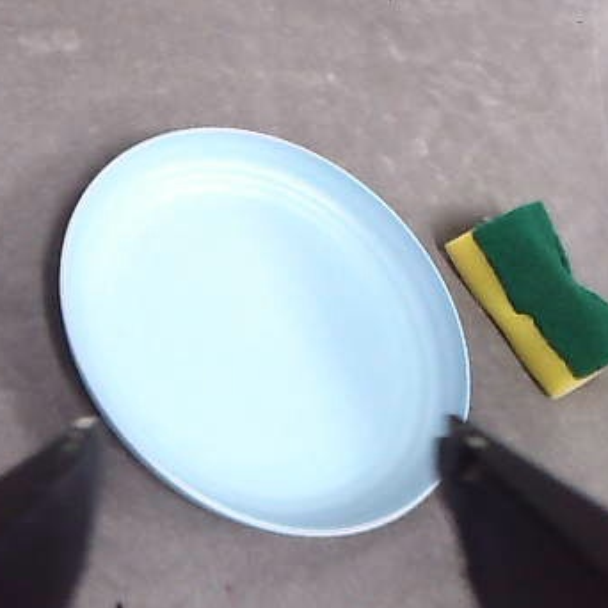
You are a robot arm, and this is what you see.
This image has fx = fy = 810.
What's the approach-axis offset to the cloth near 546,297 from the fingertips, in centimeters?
29.9 cm
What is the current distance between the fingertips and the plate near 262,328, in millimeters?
245 mm
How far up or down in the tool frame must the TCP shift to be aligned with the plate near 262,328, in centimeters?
8.1 cm down
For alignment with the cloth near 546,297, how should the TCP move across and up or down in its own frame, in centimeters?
15.1 cm to the right and 9.2 cm down
